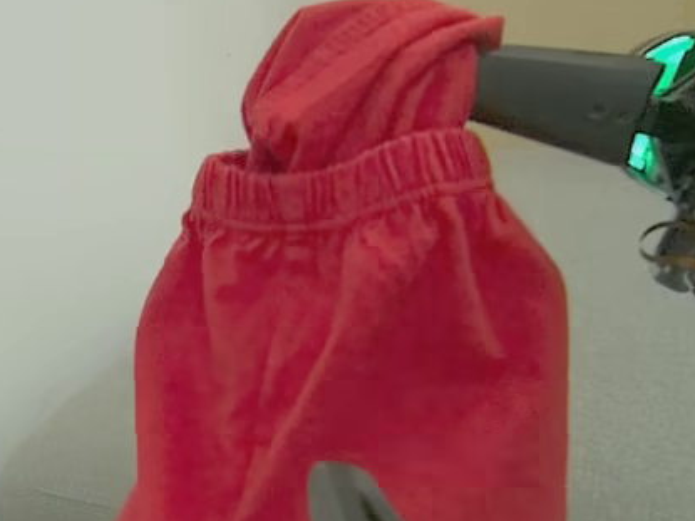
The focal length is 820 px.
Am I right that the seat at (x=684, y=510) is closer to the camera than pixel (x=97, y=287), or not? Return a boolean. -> True
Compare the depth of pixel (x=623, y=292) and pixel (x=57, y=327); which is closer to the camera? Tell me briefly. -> Pixel (x=623, y=292), it seems.
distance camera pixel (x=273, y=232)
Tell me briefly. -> About 9.0 in.
